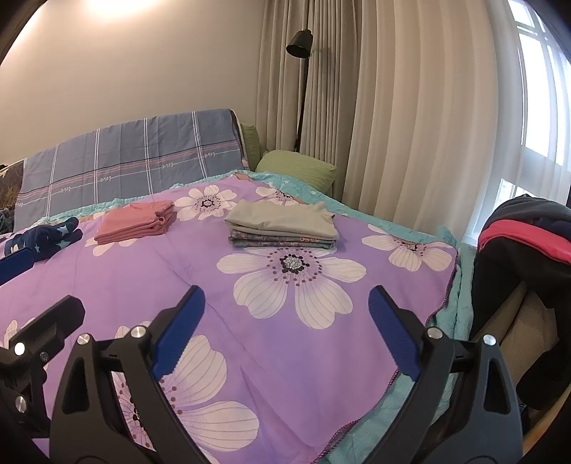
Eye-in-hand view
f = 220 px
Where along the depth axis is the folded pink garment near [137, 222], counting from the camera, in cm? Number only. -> 46.8
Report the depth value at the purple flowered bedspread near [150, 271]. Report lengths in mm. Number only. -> 336
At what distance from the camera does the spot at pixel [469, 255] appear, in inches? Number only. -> 13.0
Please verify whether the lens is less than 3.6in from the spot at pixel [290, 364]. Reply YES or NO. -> NO
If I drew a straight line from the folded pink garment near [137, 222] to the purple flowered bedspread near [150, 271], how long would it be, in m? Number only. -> 0.209
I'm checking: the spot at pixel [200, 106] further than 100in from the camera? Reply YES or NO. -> NO
